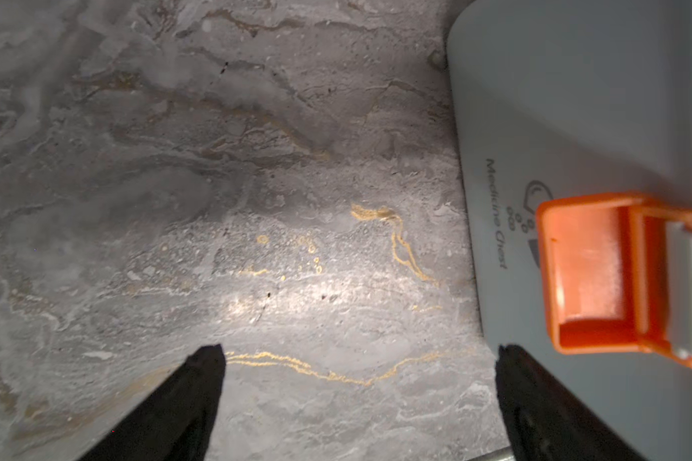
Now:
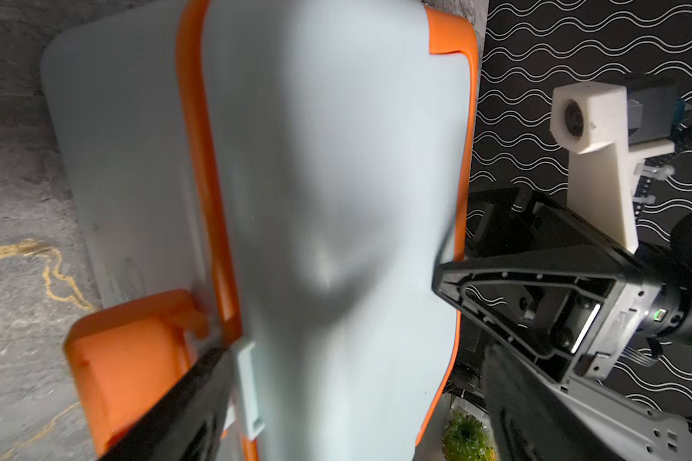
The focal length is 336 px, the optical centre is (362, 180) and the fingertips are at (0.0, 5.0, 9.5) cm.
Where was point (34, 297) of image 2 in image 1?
[386, 256]
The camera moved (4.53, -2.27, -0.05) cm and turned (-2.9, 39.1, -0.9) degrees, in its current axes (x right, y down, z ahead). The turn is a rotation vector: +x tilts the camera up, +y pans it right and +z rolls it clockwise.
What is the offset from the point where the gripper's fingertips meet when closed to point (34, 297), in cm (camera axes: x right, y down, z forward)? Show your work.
Same point in image 1: (386, 256)
Lens distortion: small
Corrected for the turn = (386, 256) rotated by (2.9, -39.1, 0.9) degrees = (126, 250)
Shift in x = 126 - 34 = 92 px
Pixels from centre = 126 - 362 = -236 px
Depth = (focal length × move right - pixels from centre × move ahead) / shift = (336 × 4.53 - (-236) × (-0.05)) / 92 = (1522.08 - 11.8) / 92 = 1510.28 / 92 = 16.4 cm
Right of the camera ≈ -16.0 cm
Down from the camera ≈ 5.4 cm
From the fingertips = (right, down, depth) - fingertips = (-16.0, 5.4, 16.4) - (0.0, 5.0, 9.5) = (-16.0, 0.4, 6.9) cm
Would closing now pinch that exact spot? no
